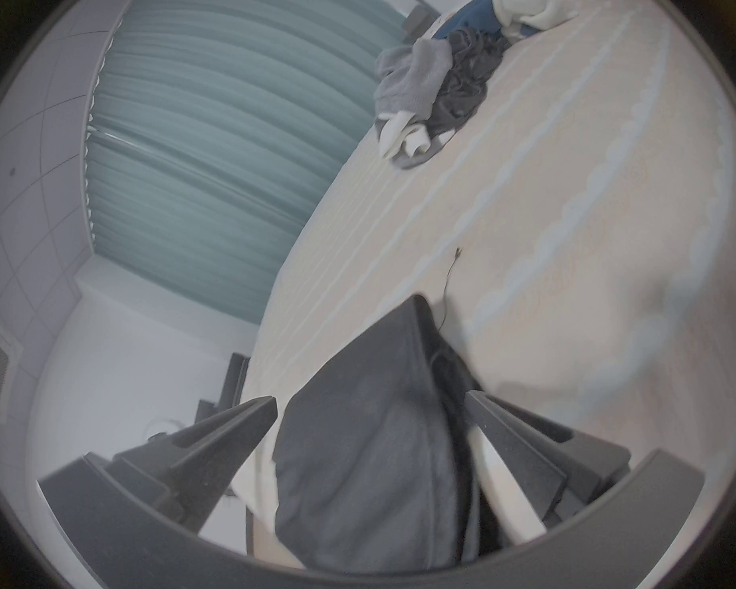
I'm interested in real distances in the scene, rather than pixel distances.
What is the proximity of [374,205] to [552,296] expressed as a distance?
0.324 meters

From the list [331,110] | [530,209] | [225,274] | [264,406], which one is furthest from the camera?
[225,274]

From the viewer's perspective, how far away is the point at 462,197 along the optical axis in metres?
0.177

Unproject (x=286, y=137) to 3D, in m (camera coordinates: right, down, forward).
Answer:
(-0.556, -1.077, 1.159)

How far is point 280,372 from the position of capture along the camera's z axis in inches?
18.24

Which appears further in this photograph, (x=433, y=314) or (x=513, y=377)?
(x=433, y=314)

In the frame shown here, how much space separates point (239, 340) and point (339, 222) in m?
2.411

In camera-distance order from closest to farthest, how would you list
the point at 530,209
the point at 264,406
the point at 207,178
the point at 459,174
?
1. the point at 264,406
2. the point at 530,209
3. the point at 459,174
4. the point at 207,178

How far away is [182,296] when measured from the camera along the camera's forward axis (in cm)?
203.5

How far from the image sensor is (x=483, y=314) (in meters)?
0.125

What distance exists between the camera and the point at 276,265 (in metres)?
1.916

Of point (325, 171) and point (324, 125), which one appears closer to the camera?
point (324, 125)

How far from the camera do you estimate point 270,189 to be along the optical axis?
140.3 cm

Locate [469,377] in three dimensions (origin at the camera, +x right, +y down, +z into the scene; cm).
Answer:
(6.1, 5.0, 11.3)

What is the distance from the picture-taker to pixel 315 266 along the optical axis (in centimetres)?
55.1

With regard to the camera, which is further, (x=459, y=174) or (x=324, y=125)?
(x=324, y=125)

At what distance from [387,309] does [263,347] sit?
0.786 meters

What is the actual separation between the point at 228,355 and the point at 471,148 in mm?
2752

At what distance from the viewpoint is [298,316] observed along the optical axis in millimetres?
504

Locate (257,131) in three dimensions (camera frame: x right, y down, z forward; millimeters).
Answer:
(-758, -1118, 1088)

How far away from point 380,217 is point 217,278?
2318mm

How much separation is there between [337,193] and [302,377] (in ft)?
2.337

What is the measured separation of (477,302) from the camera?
0.433 ft
